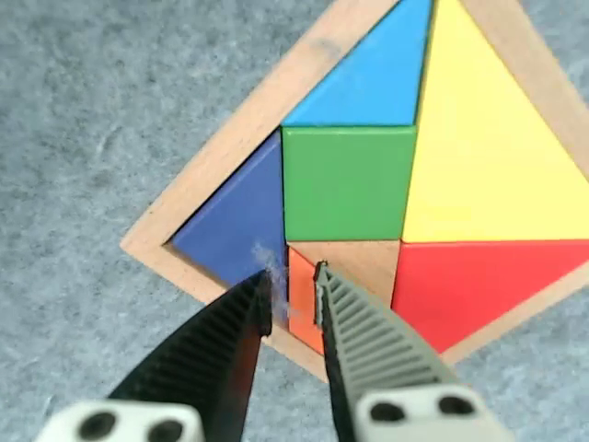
**Question:** Is it the spot at (479, 415) or the spot at (0, 286) that's farther from the camera?
**Answer:** The spot at (0, 286).

**Question:** distance from the spot at (0, 286) to the spot at (508, 359) in cm?
**Answer:** ~19.3 centimetres.

**Question:** Is the spot at (573, 185) set back farther from the camera than the spot at (310, 34)?
**Answer:** Yes.

**Question:** Quick one: depth of the spot at (508, 359) in cm?
**Answer:** ~16.9 centimetres.

**Question:** Figure out the depth difference between the spot at (150, 291) and the closer spot at (231, 366)
Use cm.
**Answer:** ~5.6 centimetres.

